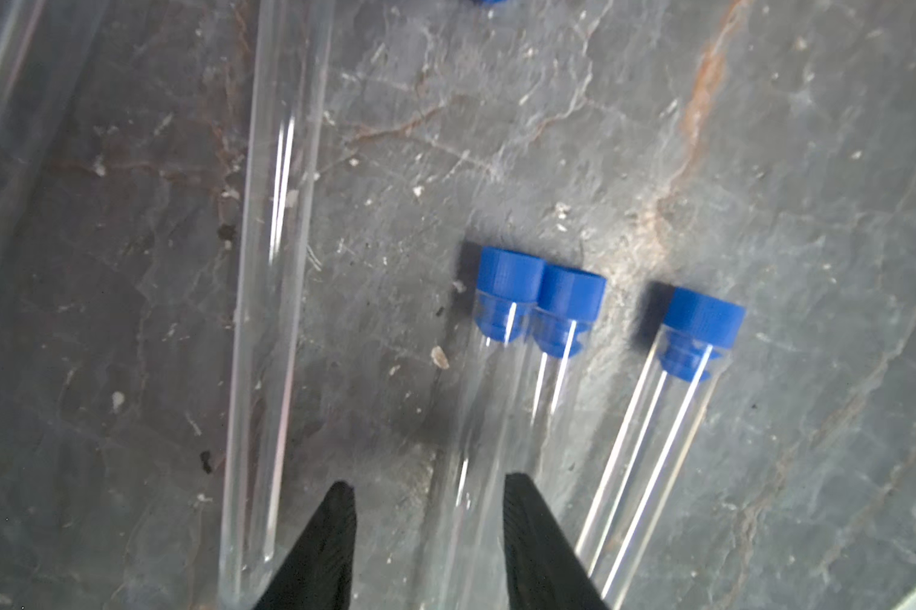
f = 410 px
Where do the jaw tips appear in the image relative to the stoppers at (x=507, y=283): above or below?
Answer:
Below.
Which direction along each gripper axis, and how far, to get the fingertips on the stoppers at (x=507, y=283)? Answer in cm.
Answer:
Right: 1.9 cm, up: 4.5 cm and forward: 2.0 cm.
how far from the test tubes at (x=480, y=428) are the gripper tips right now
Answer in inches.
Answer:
~1.0 in.
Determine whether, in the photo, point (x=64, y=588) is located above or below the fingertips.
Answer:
Below.
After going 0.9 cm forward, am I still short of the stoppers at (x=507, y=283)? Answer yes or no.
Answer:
Yes.
